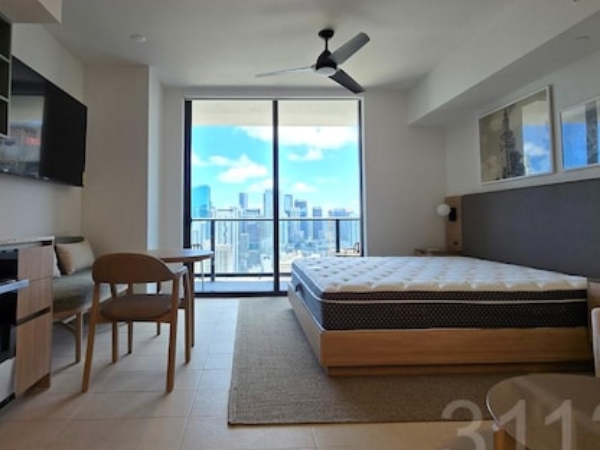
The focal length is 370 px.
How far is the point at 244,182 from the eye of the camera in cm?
517

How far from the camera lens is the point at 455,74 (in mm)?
3995

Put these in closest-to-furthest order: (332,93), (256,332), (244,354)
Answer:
(244,354), (256,332), (332,93)

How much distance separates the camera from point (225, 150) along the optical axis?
16.7 ft

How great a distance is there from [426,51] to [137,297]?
3673 mm

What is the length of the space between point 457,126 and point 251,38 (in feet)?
9.87

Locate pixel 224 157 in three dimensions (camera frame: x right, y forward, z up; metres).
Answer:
(-1.09, 5.09, 0.95)

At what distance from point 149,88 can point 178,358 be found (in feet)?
9.85

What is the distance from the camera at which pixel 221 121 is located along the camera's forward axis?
5.17 metres

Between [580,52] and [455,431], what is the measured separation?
9.45ft

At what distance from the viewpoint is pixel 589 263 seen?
303 centimetres

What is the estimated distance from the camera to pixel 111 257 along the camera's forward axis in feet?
6.97

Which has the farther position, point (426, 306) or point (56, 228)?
point (56, 228)

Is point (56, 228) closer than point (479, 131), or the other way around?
point (56, 228)

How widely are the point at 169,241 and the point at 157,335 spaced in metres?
1.66

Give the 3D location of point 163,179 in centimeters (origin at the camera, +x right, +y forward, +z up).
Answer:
(-179, 464, 59)

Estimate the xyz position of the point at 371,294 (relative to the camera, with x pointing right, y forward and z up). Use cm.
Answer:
(44, 249, -44)

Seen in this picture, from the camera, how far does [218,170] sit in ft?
16.7

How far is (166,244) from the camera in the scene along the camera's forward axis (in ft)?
15.1

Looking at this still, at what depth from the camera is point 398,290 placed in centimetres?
251

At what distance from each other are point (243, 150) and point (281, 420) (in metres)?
3.86

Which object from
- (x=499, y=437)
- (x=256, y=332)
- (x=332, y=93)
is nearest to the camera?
(x=499, y=437)

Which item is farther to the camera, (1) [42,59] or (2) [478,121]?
(2) [478,121]
